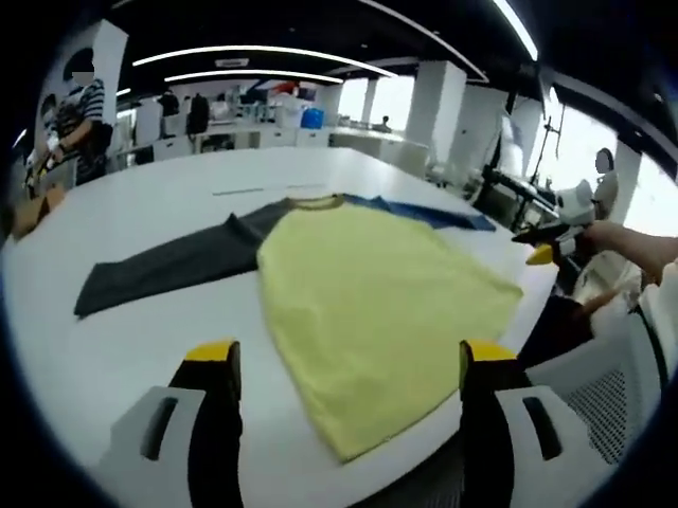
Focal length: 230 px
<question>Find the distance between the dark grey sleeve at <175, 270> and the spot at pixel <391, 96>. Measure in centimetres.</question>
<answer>Best guess: 573cm.</answer>
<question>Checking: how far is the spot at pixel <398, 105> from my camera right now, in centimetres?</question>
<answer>I'd estimate 432cm.</answer>
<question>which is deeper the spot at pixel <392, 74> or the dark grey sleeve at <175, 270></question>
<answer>The spot at pixel <392, 74> lies farther out.</answer>
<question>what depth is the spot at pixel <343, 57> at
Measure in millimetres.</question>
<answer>Around 3654mm.</answer>
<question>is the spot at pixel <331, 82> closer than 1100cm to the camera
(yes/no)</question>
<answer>Yes.</answer>
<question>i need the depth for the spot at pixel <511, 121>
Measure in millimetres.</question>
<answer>Roughly 616mm from the viewpoint.</answer>
